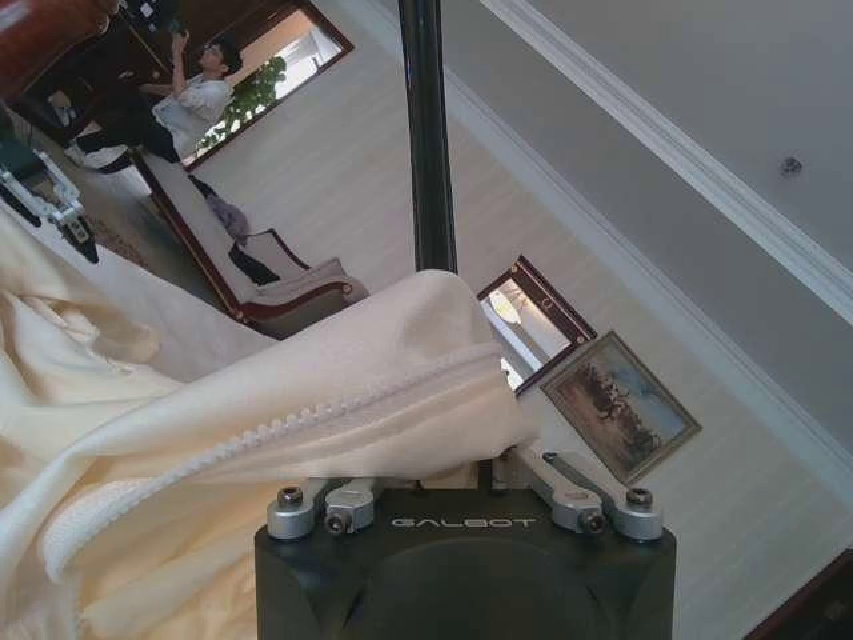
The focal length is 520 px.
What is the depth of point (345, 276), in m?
3.07
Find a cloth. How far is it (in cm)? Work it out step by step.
Location: (188, 114)
Edges: (171, 132), (223, 80)
Size in the image = sqrt((223 - 171)**2 + (132 - 80)**2) = 74 px
True size ~ 49.2 cm
Distance from the camera = focal length * true size / size in the image = 520 * 49.2 / 74 = 345.7 cm
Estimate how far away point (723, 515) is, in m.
3.08
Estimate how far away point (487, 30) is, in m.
3.23
